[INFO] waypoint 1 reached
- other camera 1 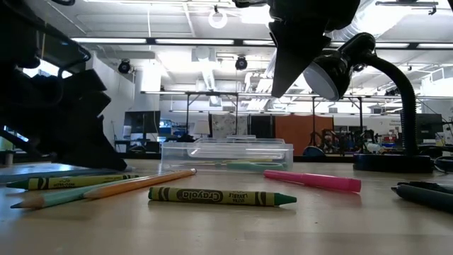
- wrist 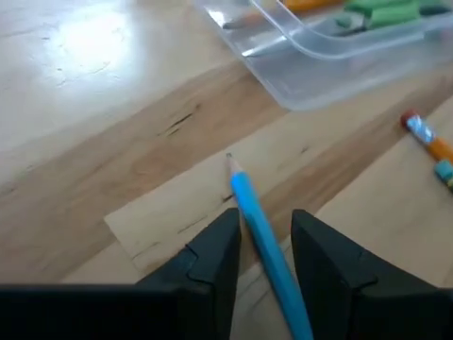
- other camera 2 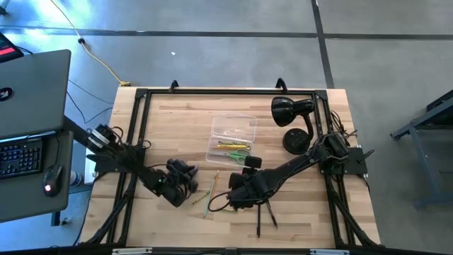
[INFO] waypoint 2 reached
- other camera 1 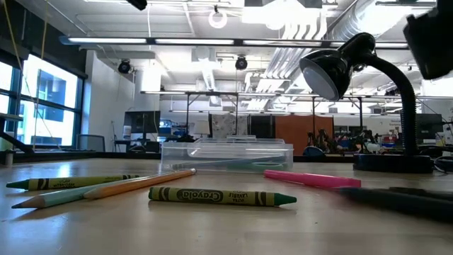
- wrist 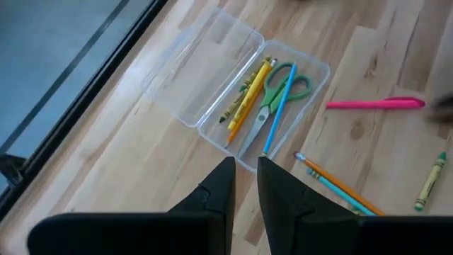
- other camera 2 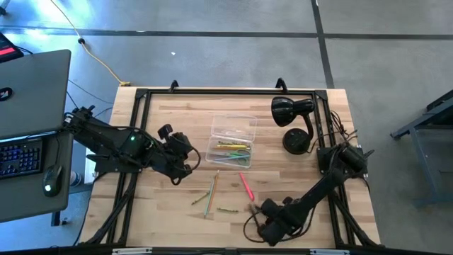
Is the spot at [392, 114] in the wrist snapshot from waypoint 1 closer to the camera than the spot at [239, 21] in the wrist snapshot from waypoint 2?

yes

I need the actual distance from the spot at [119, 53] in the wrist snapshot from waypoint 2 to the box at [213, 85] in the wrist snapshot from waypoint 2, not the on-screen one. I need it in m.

0.225m

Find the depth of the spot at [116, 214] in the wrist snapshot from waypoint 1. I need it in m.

0.097m

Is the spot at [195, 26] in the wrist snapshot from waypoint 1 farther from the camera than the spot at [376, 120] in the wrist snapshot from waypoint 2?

no

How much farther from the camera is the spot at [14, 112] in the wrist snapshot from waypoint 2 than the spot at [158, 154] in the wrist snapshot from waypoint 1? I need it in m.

1.602m

